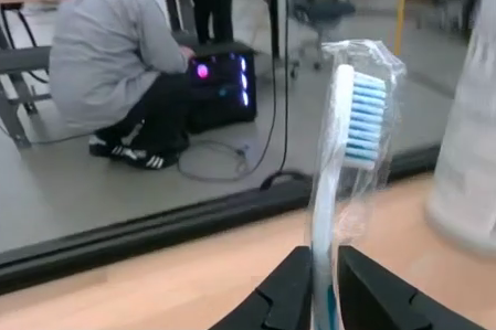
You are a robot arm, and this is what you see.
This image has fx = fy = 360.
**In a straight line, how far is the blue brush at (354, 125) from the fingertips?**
about 4.4 cm

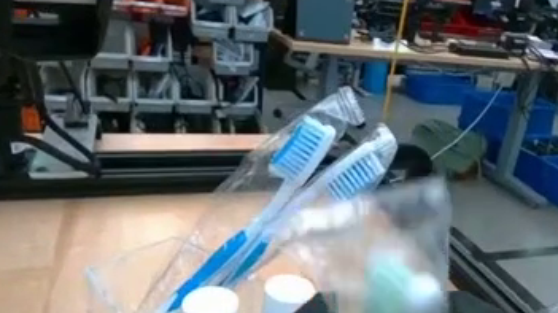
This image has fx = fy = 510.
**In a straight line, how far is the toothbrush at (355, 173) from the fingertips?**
about 9.1 cm

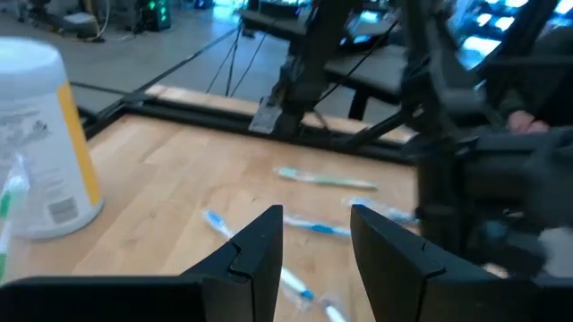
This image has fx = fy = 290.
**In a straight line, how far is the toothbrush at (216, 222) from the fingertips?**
about 32.8 cm

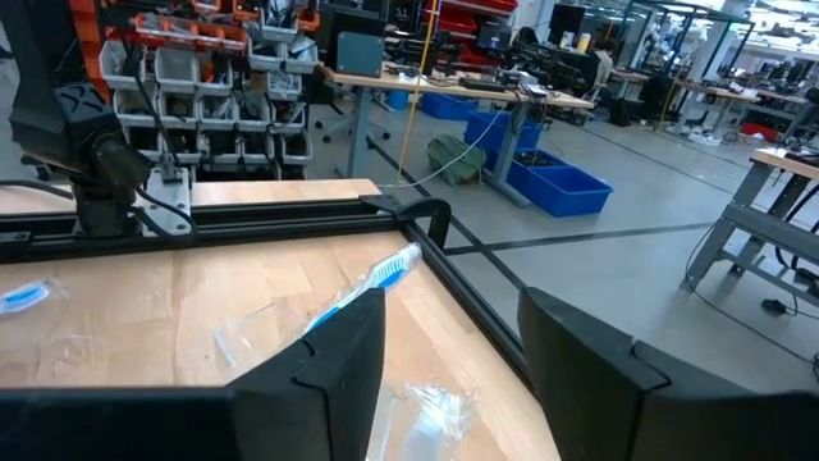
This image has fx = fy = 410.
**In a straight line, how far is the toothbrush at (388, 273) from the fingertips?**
about 16.7 cm

